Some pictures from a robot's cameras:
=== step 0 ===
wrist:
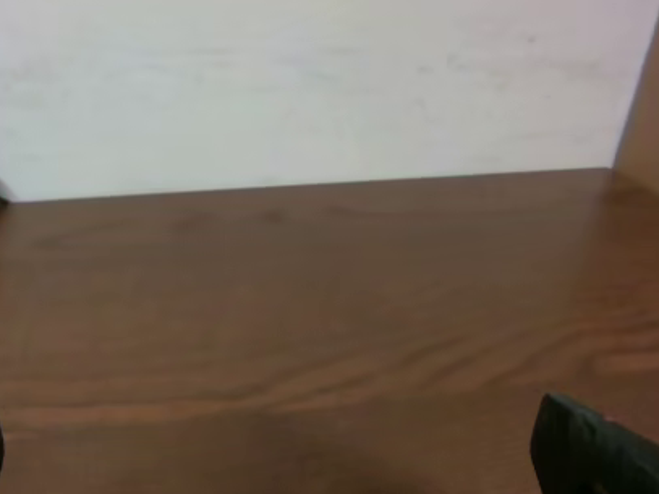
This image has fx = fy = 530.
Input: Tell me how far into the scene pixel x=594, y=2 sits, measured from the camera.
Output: In camera coordinates, pixel x=594, y=2 has a depth of 24.1 inches.
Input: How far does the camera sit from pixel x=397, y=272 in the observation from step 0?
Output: The distance from the camera to pixel x=397, y=272 in the observation from step 0 is 18.3 inches.
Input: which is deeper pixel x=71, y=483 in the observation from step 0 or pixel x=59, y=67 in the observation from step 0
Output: Of pixel x=71, y=483 in the observation from step 0 and pixel x=59, y=67 in the observation from step 0, the camera is farther from pixel x=59, y=67 in the observation from step 0.
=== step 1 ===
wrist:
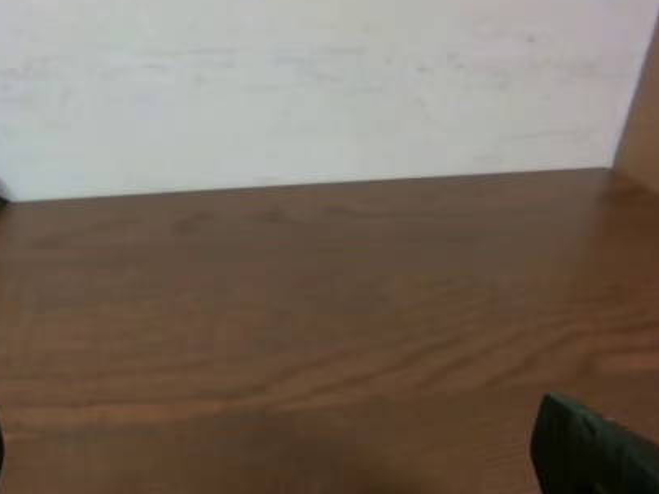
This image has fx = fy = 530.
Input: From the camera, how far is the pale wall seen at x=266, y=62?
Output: Looking through the camera, the pale wall seen at x=266, y=62 is about 21.8 inches away.
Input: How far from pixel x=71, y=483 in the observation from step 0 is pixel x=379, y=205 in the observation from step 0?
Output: The distance of pixel x=379, y=205 in the observation from step 0 from pixel x=71, y=483 in the observation from step 0 is about 16.2 inches.
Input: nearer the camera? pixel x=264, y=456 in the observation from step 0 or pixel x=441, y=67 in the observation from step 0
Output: Of pixel x=264, y=456 in the observation from step 0 and pixel x=441, y=67 in the observation from step 0, the camera is closer to pixel x=264, y=456 in the observation from step 0.
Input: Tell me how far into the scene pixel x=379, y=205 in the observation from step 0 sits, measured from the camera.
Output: The distance between the lens and pixel x=379, y=205 in the observation from step 0 is 23.0 inches.
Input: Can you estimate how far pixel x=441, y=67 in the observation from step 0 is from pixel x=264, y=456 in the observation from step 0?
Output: Taking depth into account, pixel x=264, y=456 in the observation from step 0 and pixel x=441, y=67 in the observation from step 0 are 18.6 inches apart.
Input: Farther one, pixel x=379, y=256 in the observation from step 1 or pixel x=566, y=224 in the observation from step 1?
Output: Given pixel x=379, y=256 in the observation from step 1 and pixel x=566, y=224 in the observation from step 1, the farther one from the lens is pixel x=566, y=224 in the observation from step 1.
